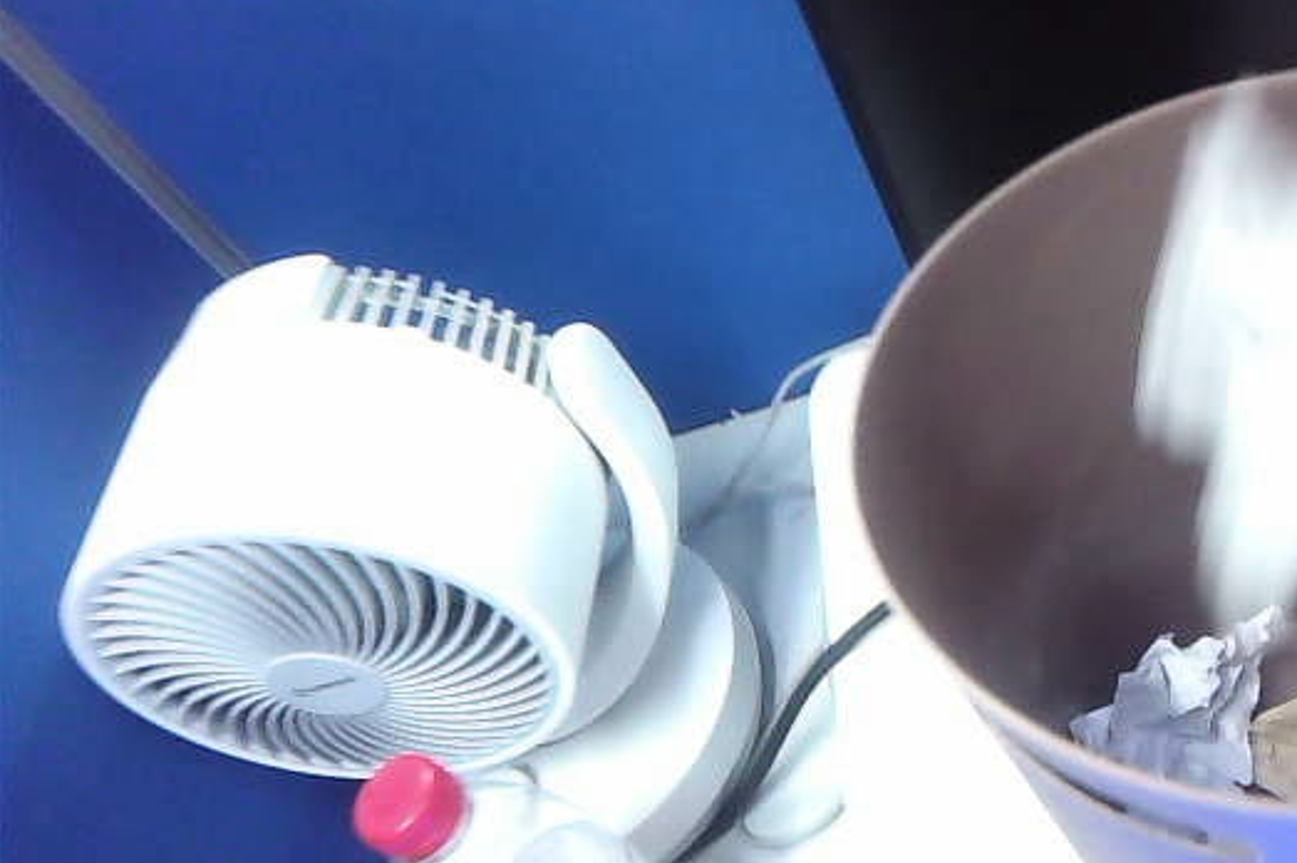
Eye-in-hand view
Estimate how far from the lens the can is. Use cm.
That's 35.3 centimeters.
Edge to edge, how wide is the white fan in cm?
Probably around 23.6 centimeters.
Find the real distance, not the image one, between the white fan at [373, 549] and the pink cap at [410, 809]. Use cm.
About 9.3 centimeters, straight-line.
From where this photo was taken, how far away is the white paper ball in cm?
Roughly 40.1 centimeters from the viewpoint.
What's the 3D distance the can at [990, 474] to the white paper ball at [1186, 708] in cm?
roughly 12.4 centimeters
